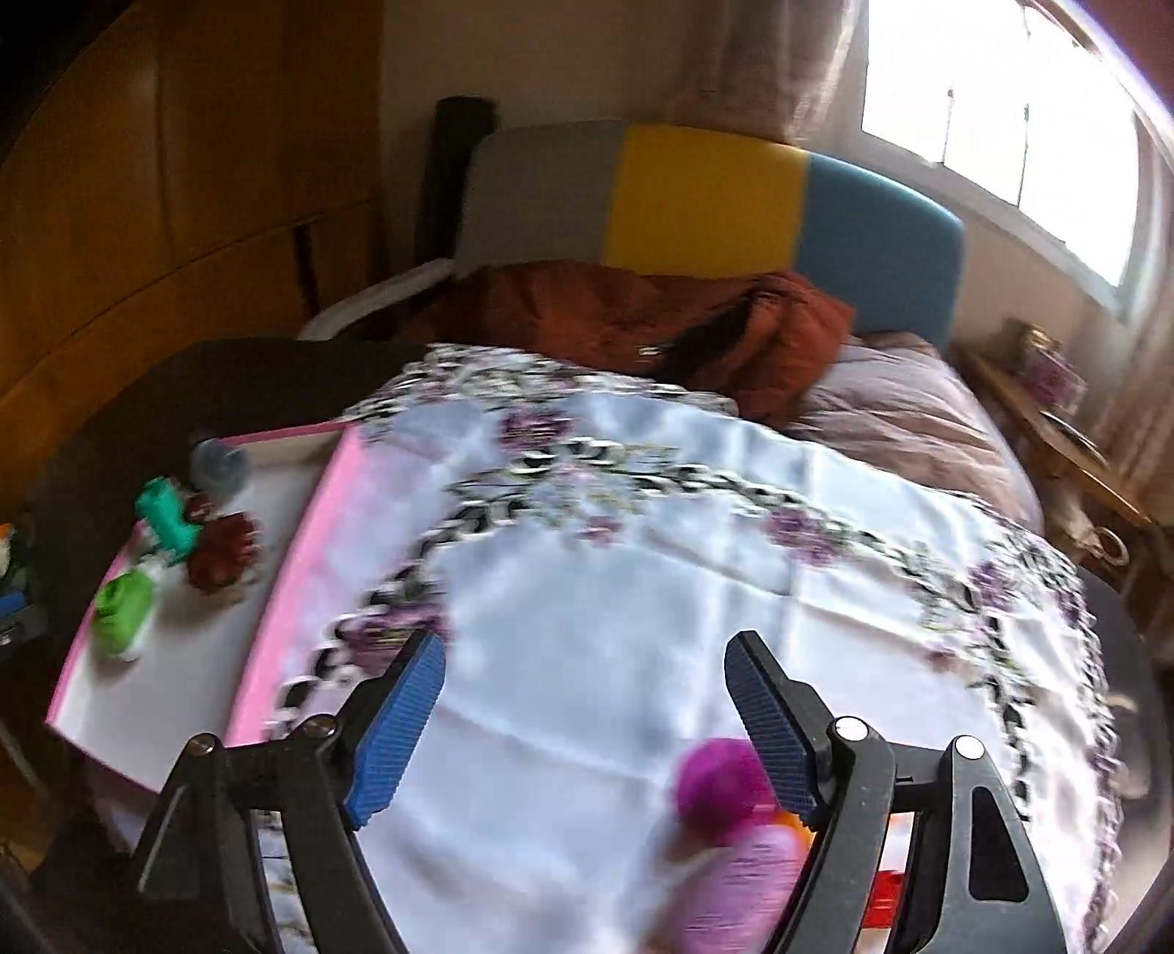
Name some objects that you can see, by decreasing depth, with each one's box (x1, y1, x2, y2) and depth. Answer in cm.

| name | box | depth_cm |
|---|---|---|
| multicolored chair | [302, 120, 963, 347] | 73.6 |
| brown jacket | [406, 262, 854, 426] | 55.0 |
| floral tablecloth | [273, 346, 1119, 954] | 28.2 |
| dark red toy | [186, 513, 260, 594] | 21.2 |
| pink plastic toy | [677, 738, 779, 845] | 16.7 |

